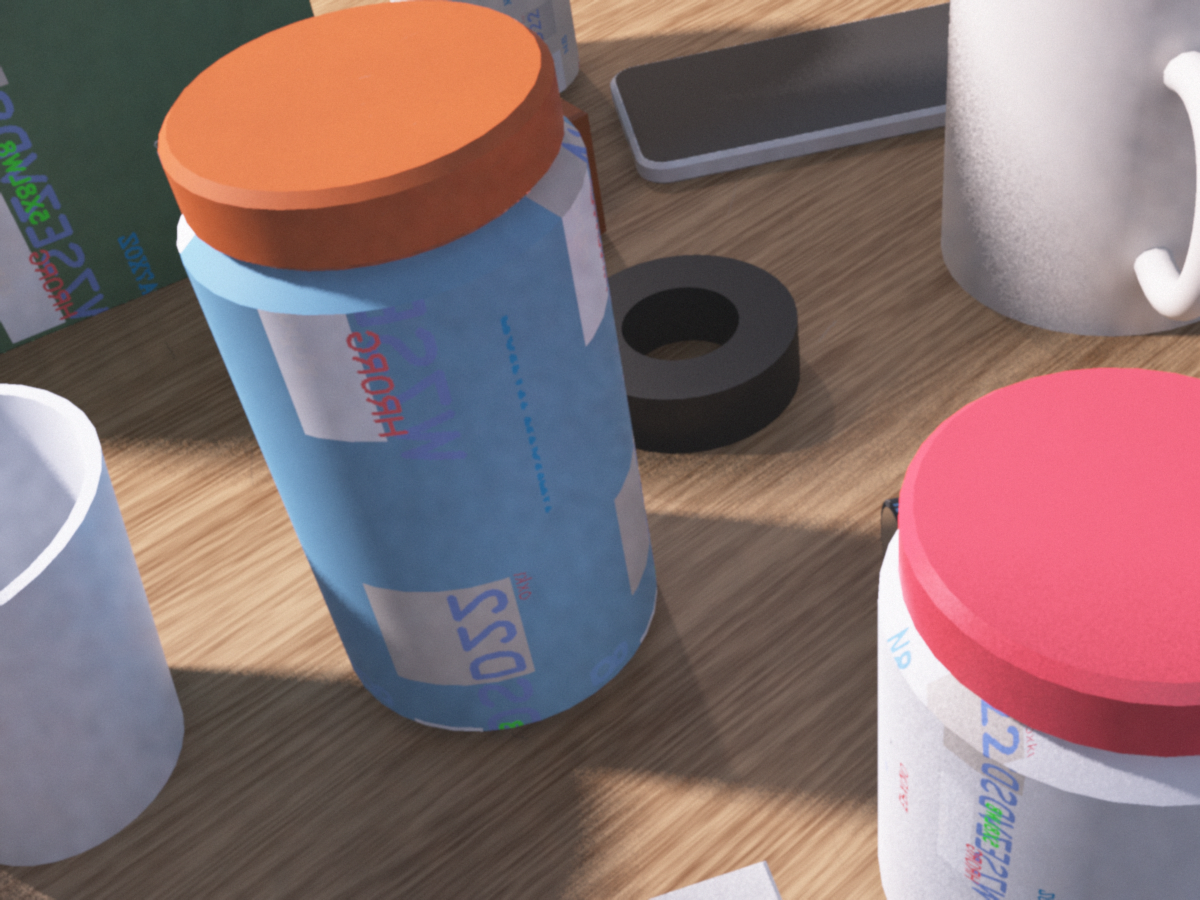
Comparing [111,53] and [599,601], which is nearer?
[599,601]

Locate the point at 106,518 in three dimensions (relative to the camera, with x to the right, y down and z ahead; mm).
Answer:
(-95, 13, 262)

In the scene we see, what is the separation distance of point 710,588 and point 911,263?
0.138 meters

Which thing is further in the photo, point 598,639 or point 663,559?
point 663,559

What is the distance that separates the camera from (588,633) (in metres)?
0.285

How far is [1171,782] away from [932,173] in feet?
0.962

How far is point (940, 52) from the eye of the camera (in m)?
0.478

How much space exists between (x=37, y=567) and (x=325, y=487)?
0.052m

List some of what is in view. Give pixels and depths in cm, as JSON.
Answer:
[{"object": "jar", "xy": [425, 349], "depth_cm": 22.4}]

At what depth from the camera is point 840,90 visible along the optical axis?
468mm

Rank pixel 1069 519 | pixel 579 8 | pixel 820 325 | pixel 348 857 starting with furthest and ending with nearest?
pixel 579 8, pixel 820 325, pixel 348 857, pixel 1069 519

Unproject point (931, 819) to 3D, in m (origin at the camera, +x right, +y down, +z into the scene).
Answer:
(0.051, 0.057, 0.211)

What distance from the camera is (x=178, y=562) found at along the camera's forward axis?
1.162ft

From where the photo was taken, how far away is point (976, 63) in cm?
34.4

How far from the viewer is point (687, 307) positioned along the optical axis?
0.384m

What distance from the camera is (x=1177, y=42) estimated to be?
310 mm

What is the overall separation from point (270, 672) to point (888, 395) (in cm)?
17.4

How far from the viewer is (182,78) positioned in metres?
0.416
